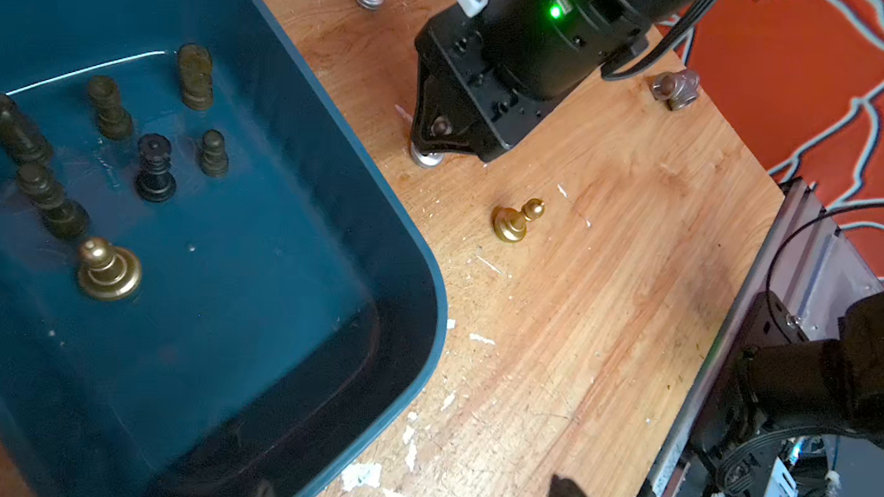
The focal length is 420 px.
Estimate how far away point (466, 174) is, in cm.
31.7
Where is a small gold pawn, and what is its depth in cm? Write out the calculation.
Pixel: (111, 272)
Endpoints: (80, 260), (137, 286)
Size in the image = √((137 − 80)² + (286 − 260)²) = 63 px
Physical size ≈ 2.9 cm
Distance from the camera = focal length × physical size / size in the image = 420 × 2.9 / 63 = 19.3 cm
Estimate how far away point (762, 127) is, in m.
0.533
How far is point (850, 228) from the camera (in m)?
0.527
